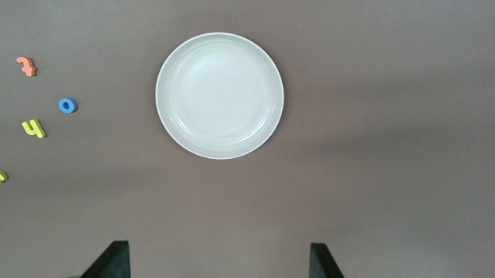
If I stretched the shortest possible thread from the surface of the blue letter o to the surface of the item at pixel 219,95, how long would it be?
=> 14.0 cm
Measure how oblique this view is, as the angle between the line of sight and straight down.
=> 19 degrees
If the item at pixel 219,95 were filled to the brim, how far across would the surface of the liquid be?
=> 18.6 cm
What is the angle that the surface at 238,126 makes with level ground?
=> 2 degrees
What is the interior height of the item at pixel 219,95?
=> 1.5 cm
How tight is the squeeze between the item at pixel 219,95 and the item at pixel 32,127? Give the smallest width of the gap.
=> 20.7 cm
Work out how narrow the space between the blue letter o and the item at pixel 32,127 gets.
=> 4.6 cm
